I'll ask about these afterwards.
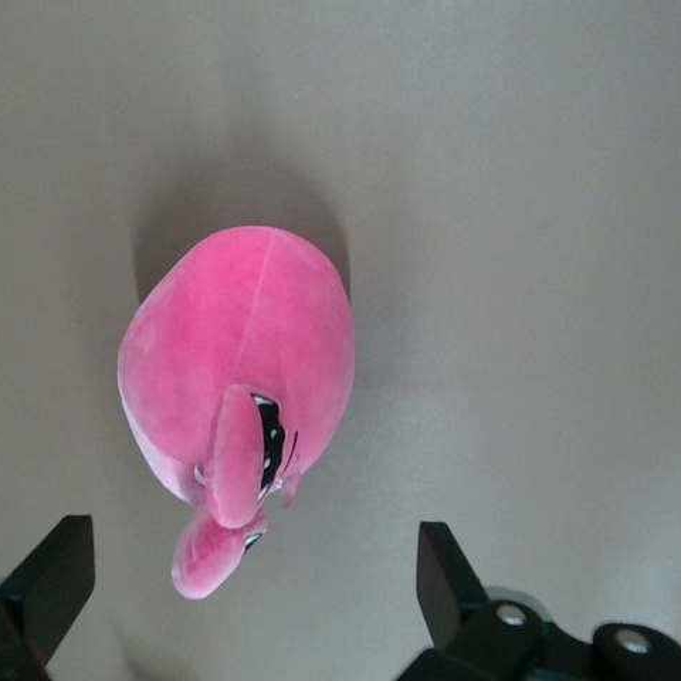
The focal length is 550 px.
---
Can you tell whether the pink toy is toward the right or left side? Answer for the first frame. Left.
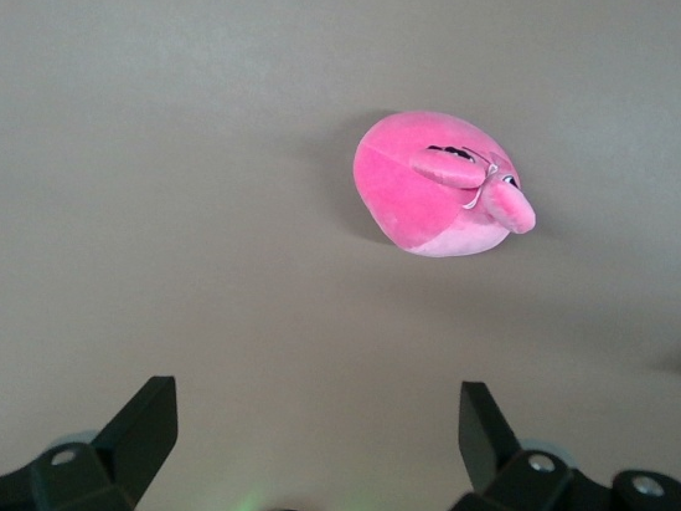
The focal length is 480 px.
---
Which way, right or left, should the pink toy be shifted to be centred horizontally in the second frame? Left.
